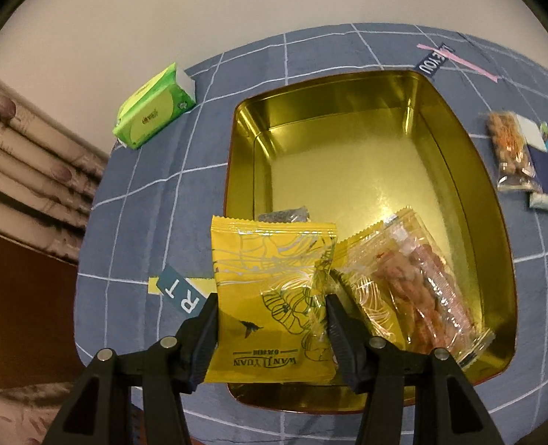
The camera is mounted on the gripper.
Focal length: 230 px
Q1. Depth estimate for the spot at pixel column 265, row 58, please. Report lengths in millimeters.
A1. Close to 292 mm.

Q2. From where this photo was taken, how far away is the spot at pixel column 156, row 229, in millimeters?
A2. It's about 231 mm away.

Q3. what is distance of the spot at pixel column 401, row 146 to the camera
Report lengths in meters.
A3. The spot at pixel column 401, row 146 sits about 0.170 m away.

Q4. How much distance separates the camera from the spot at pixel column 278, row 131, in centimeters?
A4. Roughly 21.7 cm.

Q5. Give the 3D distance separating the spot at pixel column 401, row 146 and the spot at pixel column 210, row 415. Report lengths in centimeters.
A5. Estimated: 29.0 cm.

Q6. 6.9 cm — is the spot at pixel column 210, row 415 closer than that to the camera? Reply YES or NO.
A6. NO.

